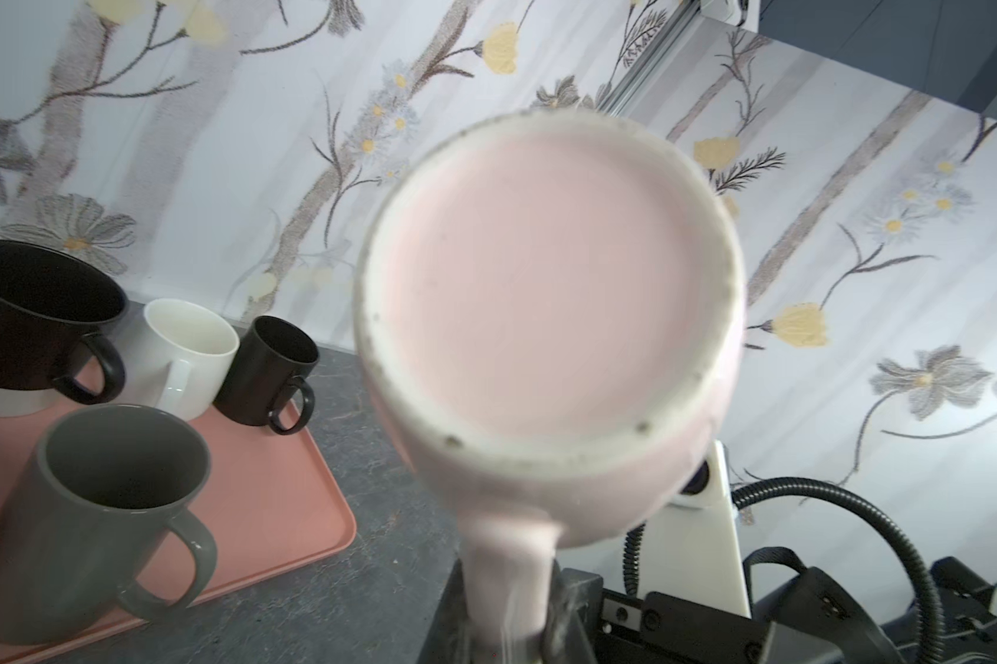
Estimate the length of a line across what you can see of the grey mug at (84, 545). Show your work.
Physical span ≈ 12.8 cm
Edge pixels: (75, 411), (90, 625)
Span in pixels = √((90 − 75)² + (625 − 411)²) = 215 px
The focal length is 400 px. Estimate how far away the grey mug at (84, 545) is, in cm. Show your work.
Distance from the camera = focal length × physical span ÷ span in pixels = 400 × 12.8 ÷ 215 = 23.8 cm
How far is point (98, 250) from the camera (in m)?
0.476
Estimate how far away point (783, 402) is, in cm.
63.4
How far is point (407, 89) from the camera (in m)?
0.597
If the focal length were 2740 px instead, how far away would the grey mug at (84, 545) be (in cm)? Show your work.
Distance from the camera = focal length × physical span ÷ span in pixels = 2740 × 12.8 ÷ 215 = 163.1 cm
